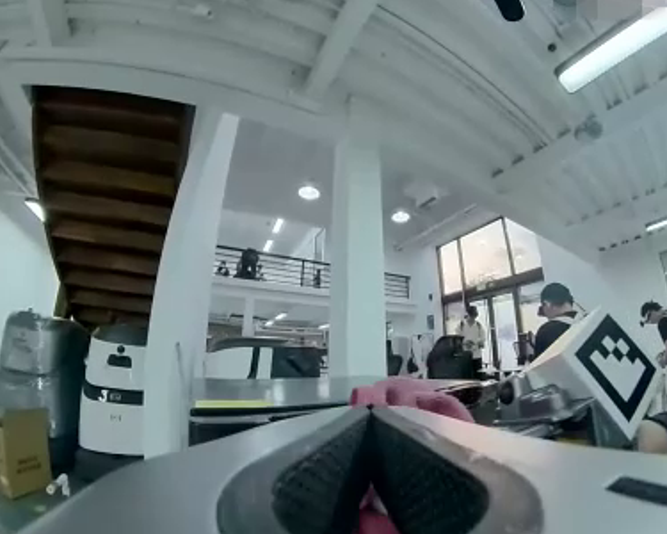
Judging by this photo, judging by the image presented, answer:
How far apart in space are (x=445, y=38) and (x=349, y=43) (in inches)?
23.01

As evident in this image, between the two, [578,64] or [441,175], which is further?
[441,175]

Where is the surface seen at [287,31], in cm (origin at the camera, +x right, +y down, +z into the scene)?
(-29.7, -135.1, 126.4)

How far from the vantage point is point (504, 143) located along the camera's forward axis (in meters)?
1.935

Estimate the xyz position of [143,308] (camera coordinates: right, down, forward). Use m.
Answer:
(-2.028, 0.430, 2.571)

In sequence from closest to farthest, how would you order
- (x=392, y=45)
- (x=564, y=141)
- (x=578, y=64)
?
(x=578, y=64) → (x=392, y=45) → (x=564, y=141)

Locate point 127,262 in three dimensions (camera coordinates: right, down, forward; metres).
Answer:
(-1.951, -0.050, 2.253)

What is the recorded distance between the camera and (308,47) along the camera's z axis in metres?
1.368

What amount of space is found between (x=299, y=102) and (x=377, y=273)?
1140 millimetres

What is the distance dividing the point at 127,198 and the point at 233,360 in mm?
1702

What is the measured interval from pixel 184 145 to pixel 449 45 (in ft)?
6.274

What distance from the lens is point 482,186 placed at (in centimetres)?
221.7

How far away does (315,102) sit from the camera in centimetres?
154.6

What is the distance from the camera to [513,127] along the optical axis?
174.5cm

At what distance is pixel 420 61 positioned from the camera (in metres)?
1.385

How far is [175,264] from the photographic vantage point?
4.012ft

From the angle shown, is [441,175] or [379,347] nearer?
[379,347]

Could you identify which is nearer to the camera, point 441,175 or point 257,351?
point 257,351

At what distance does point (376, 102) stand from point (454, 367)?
7.333 ft

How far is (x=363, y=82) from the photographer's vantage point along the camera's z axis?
159.0 centimetres

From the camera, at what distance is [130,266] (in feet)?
7.412

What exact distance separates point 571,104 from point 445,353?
2.270 m

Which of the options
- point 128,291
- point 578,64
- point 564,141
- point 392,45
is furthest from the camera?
point 128,291
